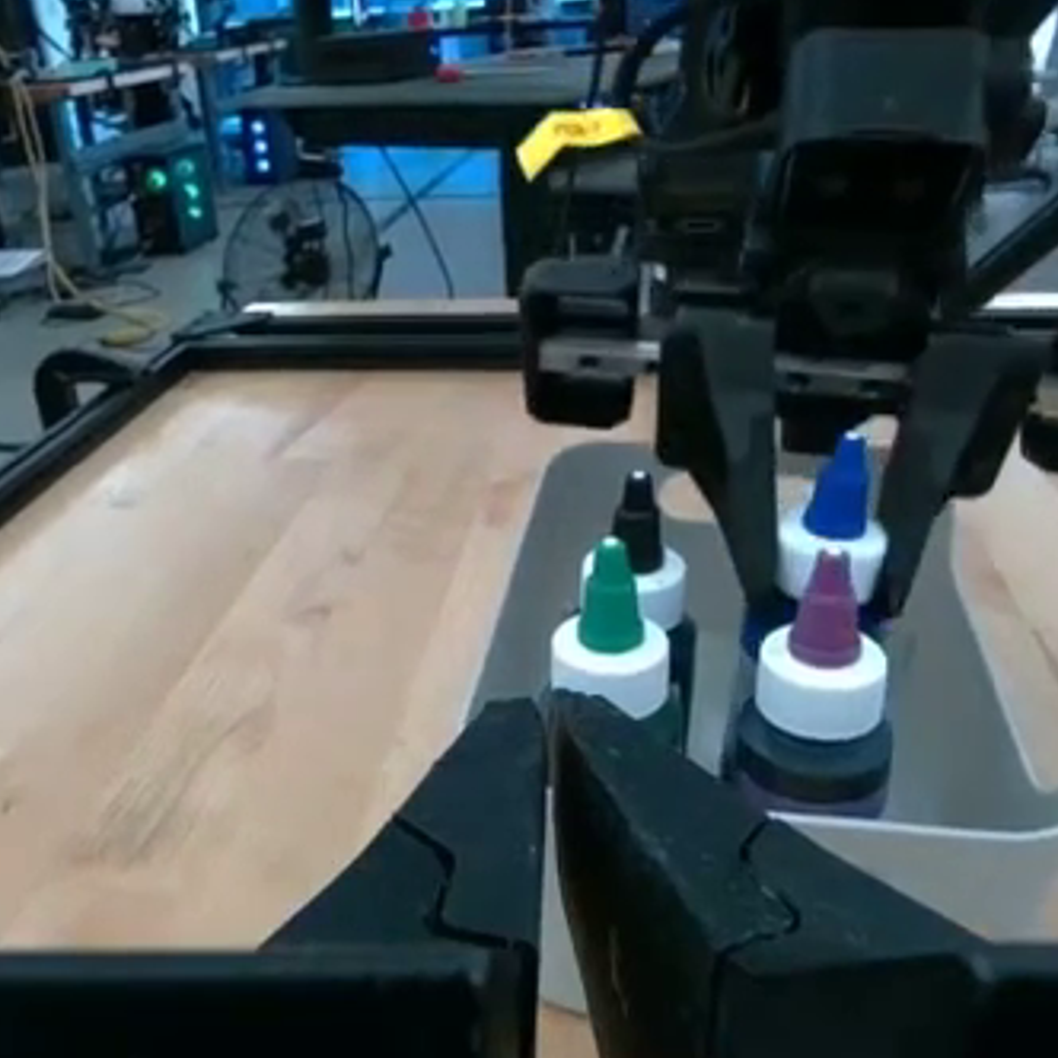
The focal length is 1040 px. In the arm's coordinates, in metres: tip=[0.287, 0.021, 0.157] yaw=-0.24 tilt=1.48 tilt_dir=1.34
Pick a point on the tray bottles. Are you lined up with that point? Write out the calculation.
Tray bottles: at (820, 670)
Going straight down, the gripper lands: below the picture
Gap right in the picture ≈ 0.071 m
Gap up in the picture ≈ 0.106 m
Picture right, in the arm's axes = (cos(yaw), sin(yaw)) = (cos(-0.24), sin(-0.24)) = (0.971, -0.238)
Picture up, in the arm's axes = (-sin(yaw), cos(yaw)) = (0.238, 0.971)
Move = gap right * picture right + gap up * picture up = 0.071 * (0.971, -0.238) + 0.106 * (0.238, 0.971) = (0.094, 0.086) m
New position = tip + move = (0.287, 0.021) + (0.094, 0.086) = (0.381, 0.107) m
Length of the move = sqrt(0.094^2 + 0.086^2) = 0.127 m
Lined up (within 0.02 m)? 0.127 >= 0.02, so no
